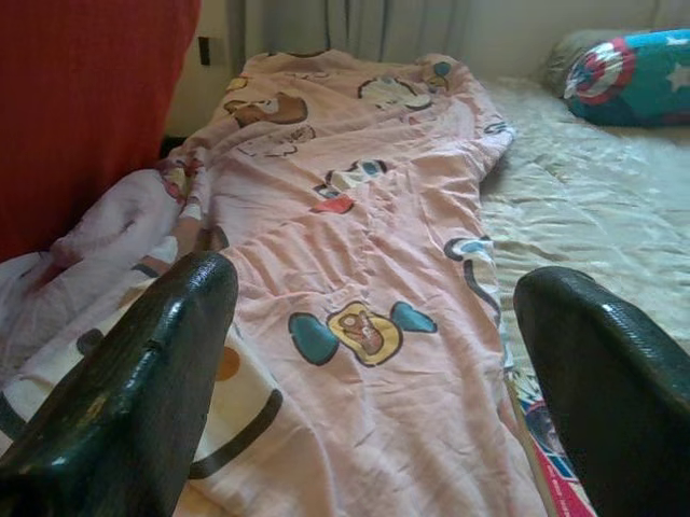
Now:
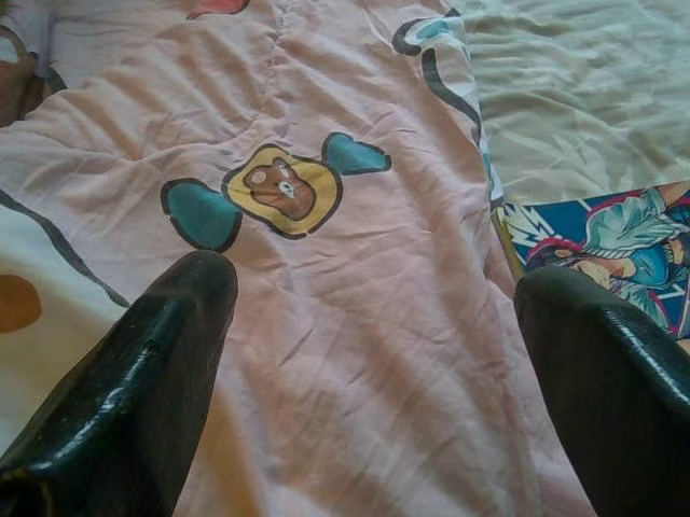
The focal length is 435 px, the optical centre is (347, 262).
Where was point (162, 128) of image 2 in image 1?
[293, 278]
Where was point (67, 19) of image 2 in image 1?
[226, 195]
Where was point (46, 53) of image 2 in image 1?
[210, 214]
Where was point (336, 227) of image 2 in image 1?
[397, 364]
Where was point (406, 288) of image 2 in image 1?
[442, 413]
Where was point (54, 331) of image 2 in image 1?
[238, 386]
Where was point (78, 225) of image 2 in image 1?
[242, 328]
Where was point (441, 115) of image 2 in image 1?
[473, 303]
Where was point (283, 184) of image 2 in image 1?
[364, 329]
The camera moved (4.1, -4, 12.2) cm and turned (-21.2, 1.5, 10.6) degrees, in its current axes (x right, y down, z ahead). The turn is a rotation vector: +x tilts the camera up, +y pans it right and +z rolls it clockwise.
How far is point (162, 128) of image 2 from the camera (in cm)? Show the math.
In image 1: (293, 278)
Lens distortion: small
Corrected for the turn = (293, 278) rotated by (21.2, -1.5, -10.6) degrees = (267, 124)
Disparity in x = 267 − 162 = 105 px
Pixels from centre = 267 − 347 = -80 px
Depth = (focal length × move right − pixels from centre × move ahead) / disparity = (435 × 4.1 − (-80) × 12.2) / 105 = (1783.5 − (-976)) / 105 = 2759.5 / 105 = 26.3 cm
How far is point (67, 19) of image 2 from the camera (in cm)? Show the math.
In image 1: (226, 195)
Lens distortion: small
Corrected for the turn = (226, 195) rotated by (21.2, -1.5, -10.6) degrees = (169, 41)
Disparity in x = 169 − 67 = 102 px
Pixels from centre = 169 − 347 = -178 px
Depth = (focal length × move right − pixels from centre × move ahead) / disparity = (435 × 4.1 − (-178) × 12.2) / 102 = (1783.5 − (-2171.6)) / 102 = 3955.1 / 102 = 38.8 cm
